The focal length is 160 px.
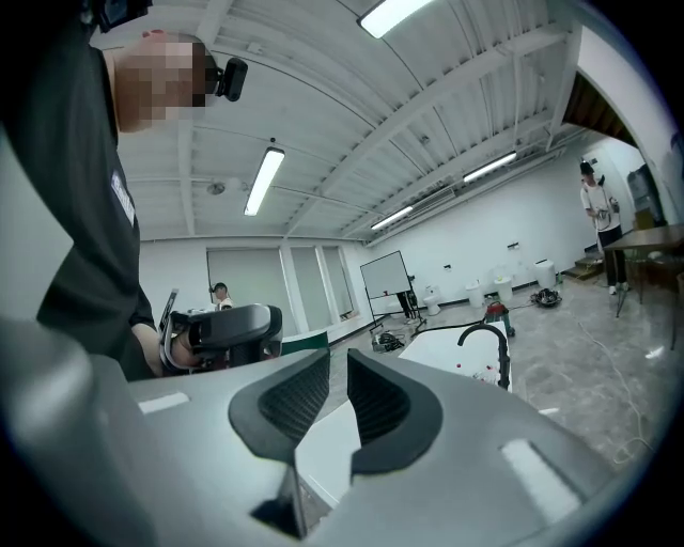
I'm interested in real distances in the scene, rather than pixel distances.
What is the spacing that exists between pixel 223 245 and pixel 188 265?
0.837m

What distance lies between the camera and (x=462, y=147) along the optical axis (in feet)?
6.805

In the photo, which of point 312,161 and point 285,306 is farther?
point 285,306

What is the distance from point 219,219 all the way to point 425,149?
386.8cm

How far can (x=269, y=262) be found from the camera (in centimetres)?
369.4

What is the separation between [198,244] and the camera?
8.759 ft

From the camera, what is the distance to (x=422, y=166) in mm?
2555

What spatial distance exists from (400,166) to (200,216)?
3666mm

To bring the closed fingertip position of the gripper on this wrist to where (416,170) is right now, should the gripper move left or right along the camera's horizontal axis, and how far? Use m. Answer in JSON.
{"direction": "right", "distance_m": 1.522}

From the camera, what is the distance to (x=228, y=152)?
141.6 centimetres

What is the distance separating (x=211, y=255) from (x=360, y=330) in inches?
171.10

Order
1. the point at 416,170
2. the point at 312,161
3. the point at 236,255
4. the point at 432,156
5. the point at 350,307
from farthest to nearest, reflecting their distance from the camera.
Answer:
the point at 350,307 → the point at 236,255 → the point at 416,170 → the point at 432,156 → the point at 312,161

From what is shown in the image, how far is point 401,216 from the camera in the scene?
15.016 feet

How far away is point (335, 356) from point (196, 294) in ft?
9.978

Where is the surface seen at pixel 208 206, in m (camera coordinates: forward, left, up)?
(2.148, 2.138, 1.070)

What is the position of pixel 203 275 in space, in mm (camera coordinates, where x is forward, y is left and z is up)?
(2653, 2659, -72)

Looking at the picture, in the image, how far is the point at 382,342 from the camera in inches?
106.85

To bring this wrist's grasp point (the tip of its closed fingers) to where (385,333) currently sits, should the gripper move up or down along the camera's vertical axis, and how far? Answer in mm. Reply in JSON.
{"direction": "down", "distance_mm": 1137}

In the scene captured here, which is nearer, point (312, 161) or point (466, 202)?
point (312, 161)

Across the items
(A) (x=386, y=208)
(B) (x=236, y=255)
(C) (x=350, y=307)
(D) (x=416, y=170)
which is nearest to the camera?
(D) (x=416, y=170)

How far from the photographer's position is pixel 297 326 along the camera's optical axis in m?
3.638

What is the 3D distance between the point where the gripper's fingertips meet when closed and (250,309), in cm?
7.1

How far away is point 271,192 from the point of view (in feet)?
7.982

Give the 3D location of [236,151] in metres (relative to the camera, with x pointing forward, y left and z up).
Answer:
(1.454, 1.195, 1.415)

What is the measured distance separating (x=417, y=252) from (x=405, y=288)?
1.829 meters

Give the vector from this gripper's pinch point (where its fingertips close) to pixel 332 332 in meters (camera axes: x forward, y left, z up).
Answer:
(4.010, 0.142, -1.570)

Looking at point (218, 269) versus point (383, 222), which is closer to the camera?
point (218, 269)
